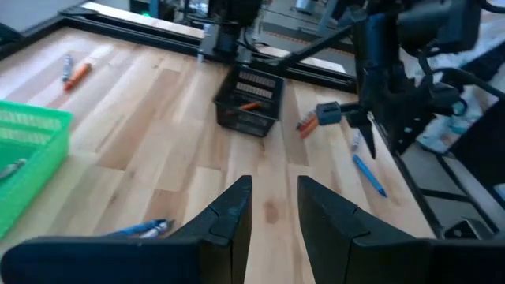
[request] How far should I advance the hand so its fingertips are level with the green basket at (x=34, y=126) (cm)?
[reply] 19.6
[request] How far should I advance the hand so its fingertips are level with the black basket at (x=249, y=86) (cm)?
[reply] 44.4
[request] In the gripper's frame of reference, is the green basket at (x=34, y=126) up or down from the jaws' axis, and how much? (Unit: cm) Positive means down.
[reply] 2.9
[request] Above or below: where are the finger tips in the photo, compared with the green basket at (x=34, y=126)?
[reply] below
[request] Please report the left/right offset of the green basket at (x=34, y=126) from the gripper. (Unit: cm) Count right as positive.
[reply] -27.6
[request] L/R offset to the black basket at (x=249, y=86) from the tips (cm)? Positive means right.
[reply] -2.1
